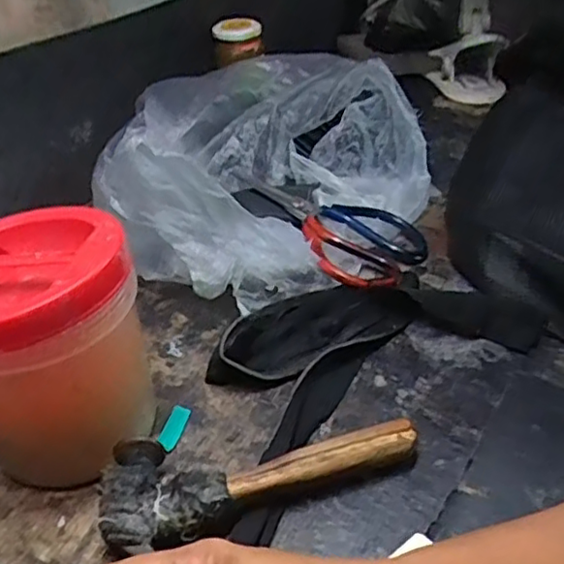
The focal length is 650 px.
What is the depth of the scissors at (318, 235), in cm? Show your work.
Edges: (256, 196), (422, 235)
Actual size across the line of sight ~ 15.6 cm
Apparent size = sqrt((422 - 256)**2 + (235 - 196)**2) = 171 px
Depth = focal length * actual size / apparent size = 650 * 15.6 / 171 = 59.3 cm
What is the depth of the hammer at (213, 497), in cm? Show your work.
Edges: (100, 479), (411, 455)
Actual size across the line of sight ~ 19.5 cm
Apparent size = sqrt((411 - 100)**2 + (479 - 455)**2) = 312 px
Depth = focal length * actual size / apparent size = 650 * 19.5 / 312 = 40.6 cm
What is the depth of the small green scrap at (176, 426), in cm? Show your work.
Edges: (186, 408), (164, 450)
Actual size across the line of sight ~ 3.4 cm
Apparent size = sqrt((186 - 164)**2 + (450 - 408)**2) = 47 px
Depth = focal length * actual size / apparent size = 650 * 3.4 / 47 = 47.0 cm
